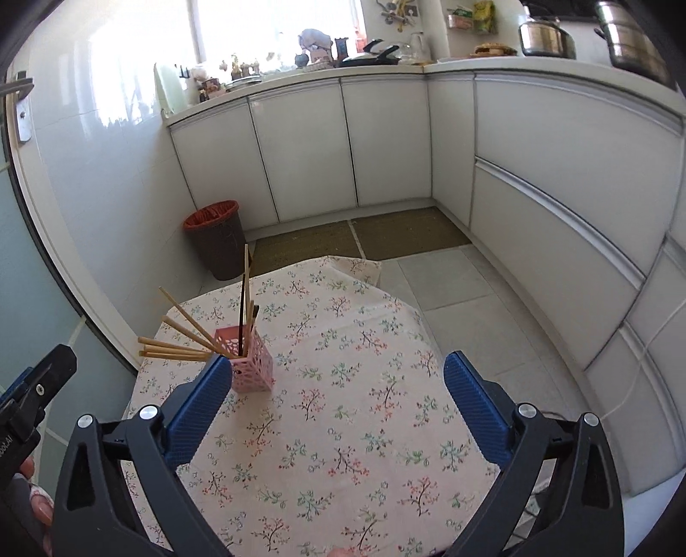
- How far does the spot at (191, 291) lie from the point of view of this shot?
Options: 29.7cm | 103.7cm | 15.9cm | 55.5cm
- 103.7cm
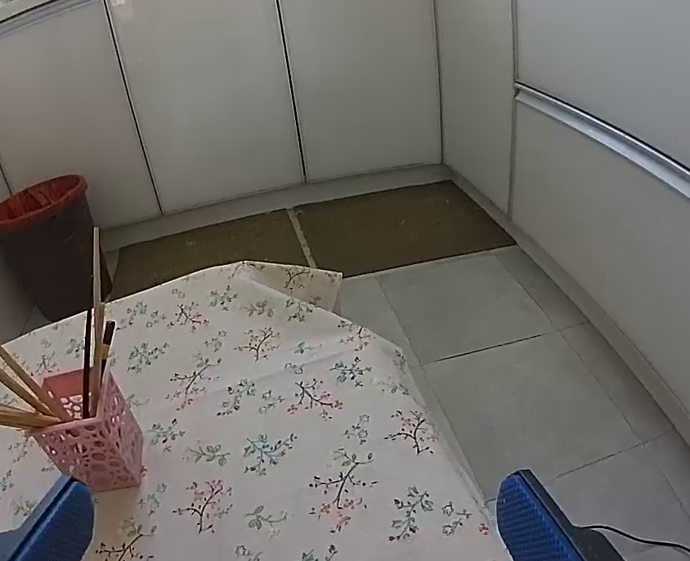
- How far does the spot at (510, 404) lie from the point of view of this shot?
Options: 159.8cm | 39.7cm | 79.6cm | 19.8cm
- 79.6cm
